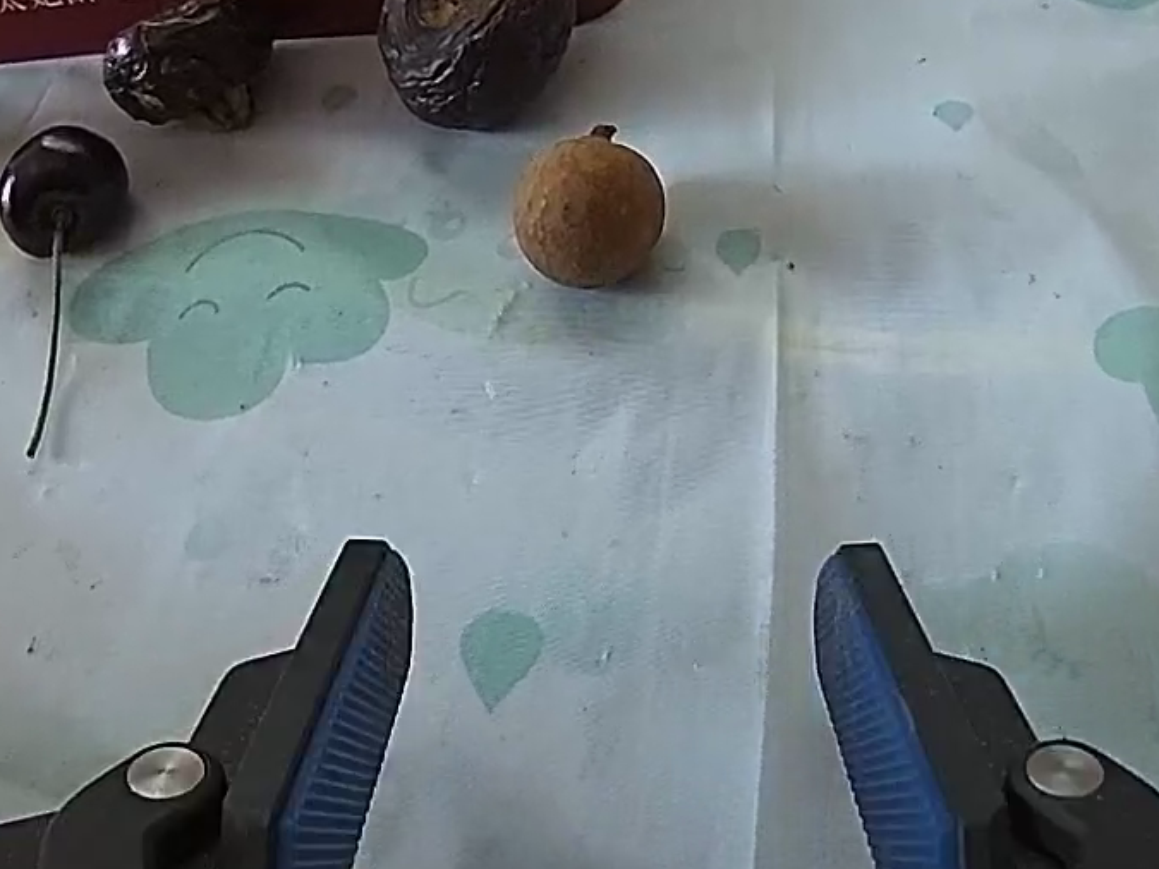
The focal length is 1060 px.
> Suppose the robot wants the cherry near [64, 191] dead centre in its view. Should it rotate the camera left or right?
left
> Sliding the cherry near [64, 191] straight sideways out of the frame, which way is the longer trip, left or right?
right
